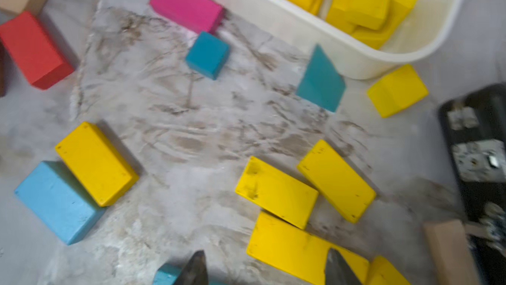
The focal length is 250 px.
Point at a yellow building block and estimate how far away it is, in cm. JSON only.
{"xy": [92, 159], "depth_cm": 19.5}
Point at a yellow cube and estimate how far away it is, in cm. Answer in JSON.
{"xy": [399, 90], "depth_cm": 20.8}
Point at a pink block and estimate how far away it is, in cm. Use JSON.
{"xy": [175, 2], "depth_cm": 22.7}
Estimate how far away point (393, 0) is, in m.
0.223
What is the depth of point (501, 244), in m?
0.181
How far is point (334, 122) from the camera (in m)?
0.229
